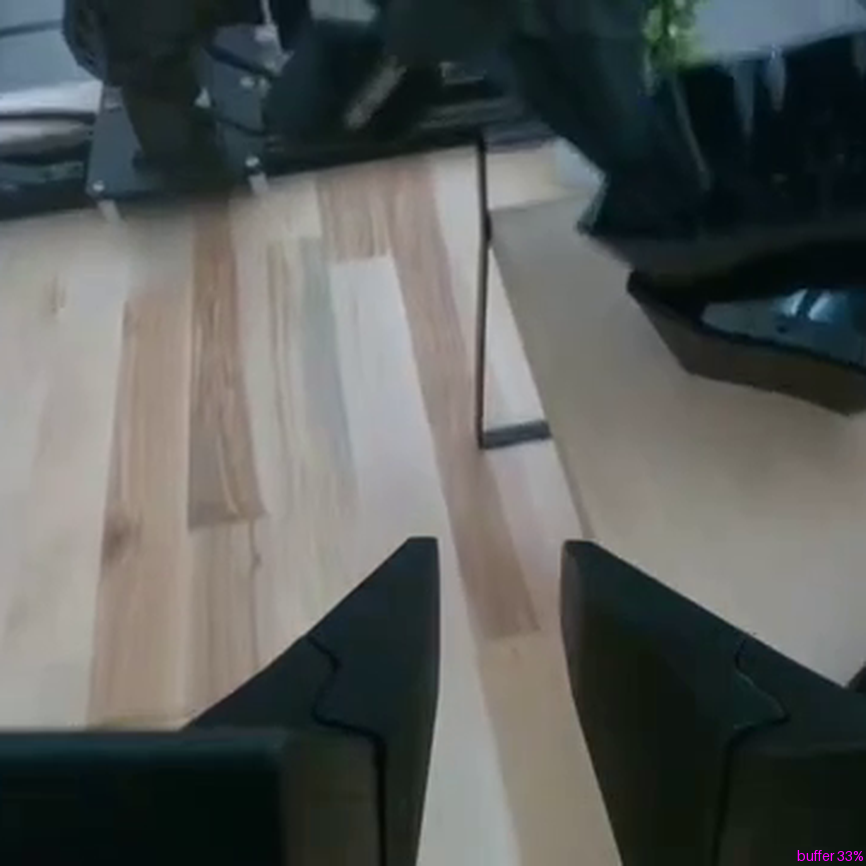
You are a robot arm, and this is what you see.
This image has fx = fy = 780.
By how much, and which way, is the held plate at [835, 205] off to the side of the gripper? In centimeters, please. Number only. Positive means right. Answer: +9.7
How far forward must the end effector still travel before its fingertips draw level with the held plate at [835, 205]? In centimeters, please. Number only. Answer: 11.5
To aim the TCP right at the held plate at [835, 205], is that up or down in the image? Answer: up
